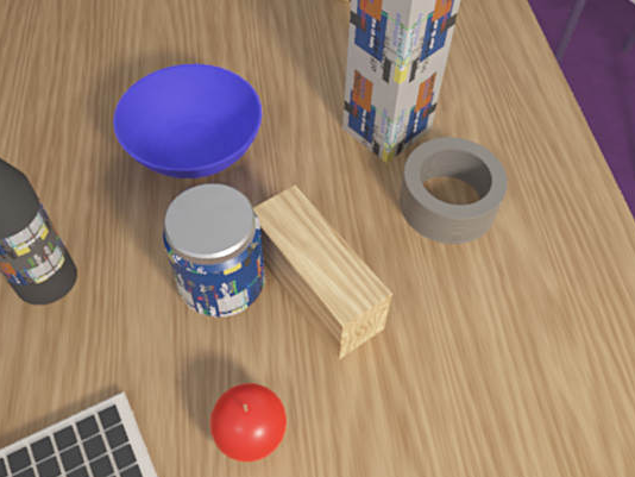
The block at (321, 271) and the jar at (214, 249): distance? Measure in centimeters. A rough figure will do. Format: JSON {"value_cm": 10}
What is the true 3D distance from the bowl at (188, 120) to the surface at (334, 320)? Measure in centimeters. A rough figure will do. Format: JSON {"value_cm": 34}
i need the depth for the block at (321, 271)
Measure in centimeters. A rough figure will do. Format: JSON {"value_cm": 60}
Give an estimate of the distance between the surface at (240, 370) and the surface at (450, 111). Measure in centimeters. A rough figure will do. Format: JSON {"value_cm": 41}
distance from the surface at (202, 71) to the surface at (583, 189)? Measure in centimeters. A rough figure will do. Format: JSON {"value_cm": 45}
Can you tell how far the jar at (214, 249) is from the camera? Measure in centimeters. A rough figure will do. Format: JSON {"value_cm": 56}
